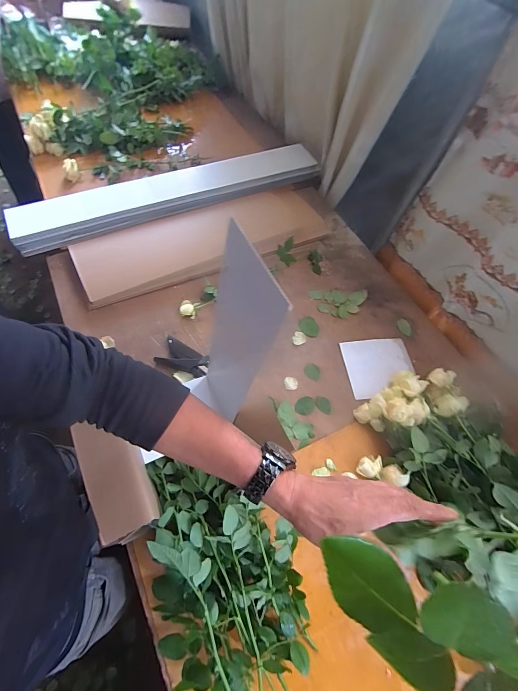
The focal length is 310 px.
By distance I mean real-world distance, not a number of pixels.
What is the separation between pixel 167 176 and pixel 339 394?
0.812 metres

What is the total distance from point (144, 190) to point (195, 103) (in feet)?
1.792

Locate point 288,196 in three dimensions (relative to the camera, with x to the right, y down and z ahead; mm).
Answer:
(91, -486, 1032)

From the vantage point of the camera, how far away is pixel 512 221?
2.215 feet

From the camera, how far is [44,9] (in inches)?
44.69

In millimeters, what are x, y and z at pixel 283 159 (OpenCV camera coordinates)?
(76, -621, 1055)

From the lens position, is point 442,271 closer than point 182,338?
No

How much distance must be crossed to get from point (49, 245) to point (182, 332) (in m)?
0.442

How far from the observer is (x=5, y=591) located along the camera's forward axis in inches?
8.24

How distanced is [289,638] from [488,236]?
2.868 ft

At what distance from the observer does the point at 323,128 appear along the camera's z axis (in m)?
1.117

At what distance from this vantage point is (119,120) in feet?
3.391

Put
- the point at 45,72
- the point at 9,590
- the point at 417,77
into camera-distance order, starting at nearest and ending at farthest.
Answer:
the point at 9,590
the point at 417,77
the point at 45,72

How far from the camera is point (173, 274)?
816 mm

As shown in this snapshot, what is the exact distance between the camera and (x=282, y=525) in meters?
0.553

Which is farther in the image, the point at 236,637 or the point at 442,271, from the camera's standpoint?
the point at 442,271

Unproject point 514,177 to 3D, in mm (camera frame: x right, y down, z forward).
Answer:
(499, -330, 659)

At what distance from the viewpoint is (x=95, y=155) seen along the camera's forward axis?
100.6 cm

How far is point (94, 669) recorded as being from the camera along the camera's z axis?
0.944 meters

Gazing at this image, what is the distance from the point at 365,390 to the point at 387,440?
4.82 inches

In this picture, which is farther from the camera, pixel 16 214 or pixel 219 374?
pixel 16 214

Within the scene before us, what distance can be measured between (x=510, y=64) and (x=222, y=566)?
0.997 m

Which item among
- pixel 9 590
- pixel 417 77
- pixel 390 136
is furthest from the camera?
pixel 390 136
